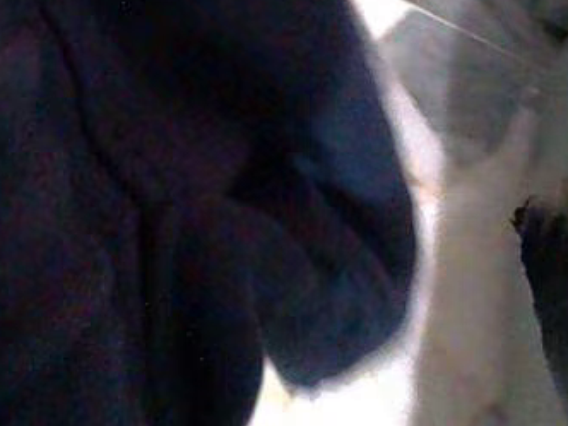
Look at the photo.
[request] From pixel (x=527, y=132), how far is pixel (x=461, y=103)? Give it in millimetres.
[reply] 101 millimetres
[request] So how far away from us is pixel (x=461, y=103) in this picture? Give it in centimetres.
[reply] 94.9 centimetres
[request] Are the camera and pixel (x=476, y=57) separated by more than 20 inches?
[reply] yes
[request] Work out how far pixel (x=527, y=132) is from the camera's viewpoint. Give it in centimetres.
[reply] 95.2 centimetres
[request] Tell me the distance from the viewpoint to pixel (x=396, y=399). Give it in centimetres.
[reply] 80.1 centimetres
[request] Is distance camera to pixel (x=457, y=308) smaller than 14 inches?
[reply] no
